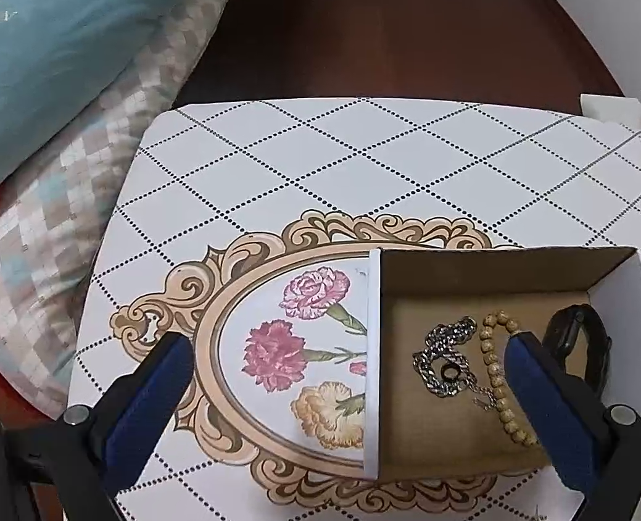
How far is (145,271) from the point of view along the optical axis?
10.99 inches

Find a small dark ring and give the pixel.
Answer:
[450, 371]

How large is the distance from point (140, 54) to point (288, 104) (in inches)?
9.25

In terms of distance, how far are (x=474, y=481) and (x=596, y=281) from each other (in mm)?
164

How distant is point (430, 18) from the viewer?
3.576 feet

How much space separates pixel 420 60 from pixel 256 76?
49.4 cm

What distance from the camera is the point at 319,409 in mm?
229

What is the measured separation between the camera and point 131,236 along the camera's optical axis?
0.294 metres

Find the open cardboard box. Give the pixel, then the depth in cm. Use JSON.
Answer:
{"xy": [375, 360], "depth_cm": 17.1}

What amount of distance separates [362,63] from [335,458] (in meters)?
1.052

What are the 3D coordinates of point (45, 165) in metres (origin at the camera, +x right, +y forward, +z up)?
(-0.284, 0.304, 0.088)

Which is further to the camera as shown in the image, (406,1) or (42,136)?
(406,1)

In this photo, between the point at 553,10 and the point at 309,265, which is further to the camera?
the point at 553,10

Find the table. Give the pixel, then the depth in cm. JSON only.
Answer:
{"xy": [344, 150], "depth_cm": 31.0}

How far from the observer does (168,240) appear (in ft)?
0.948

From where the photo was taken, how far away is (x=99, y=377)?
9.67 inches

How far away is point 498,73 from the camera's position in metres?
0.954

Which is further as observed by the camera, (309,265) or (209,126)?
(209,126)

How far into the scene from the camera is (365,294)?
0.258m

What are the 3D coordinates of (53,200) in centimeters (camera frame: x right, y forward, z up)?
(-25.9, 29.7, 5.0)
